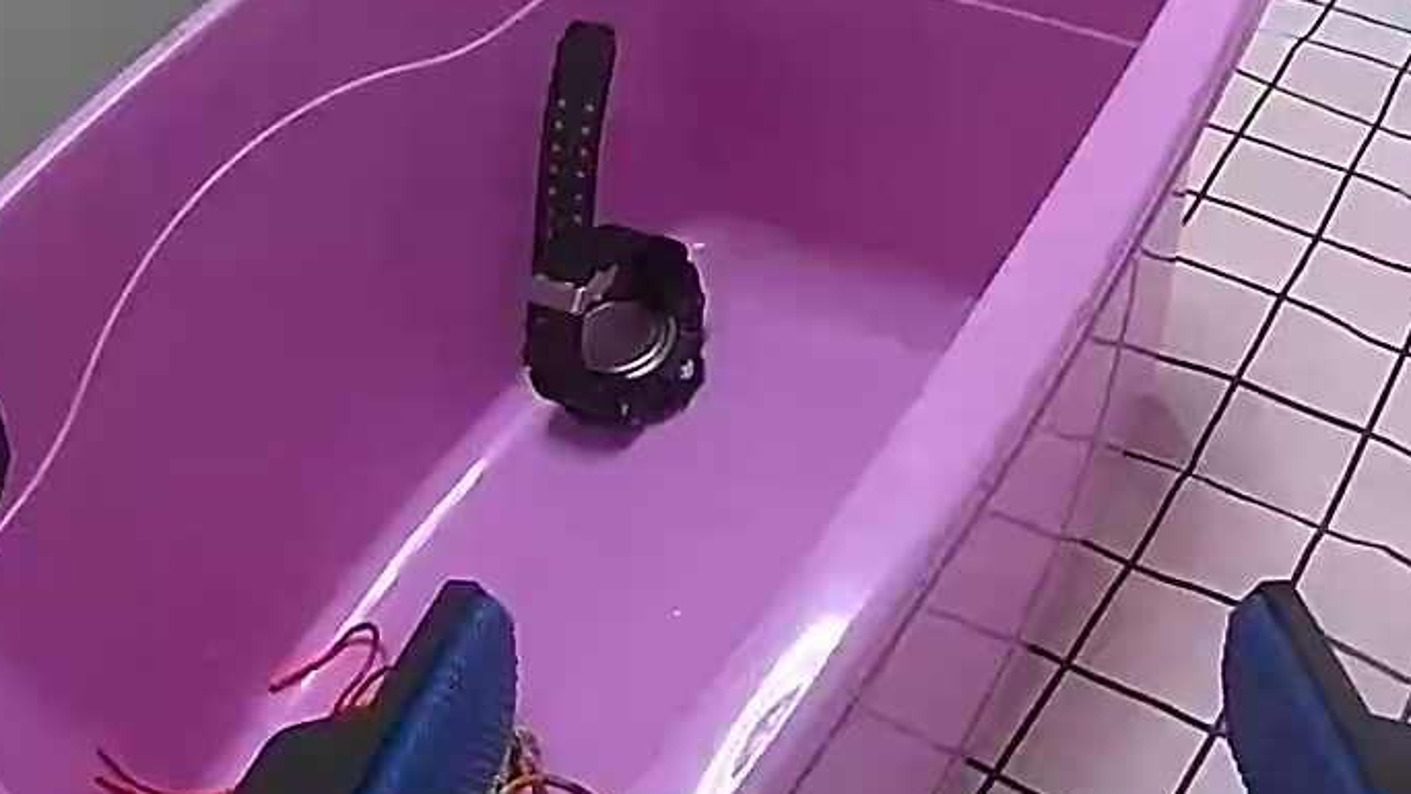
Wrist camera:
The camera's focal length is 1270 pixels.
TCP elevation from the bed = 0.21 m
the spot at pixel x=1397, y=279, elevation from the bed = 0.00 m
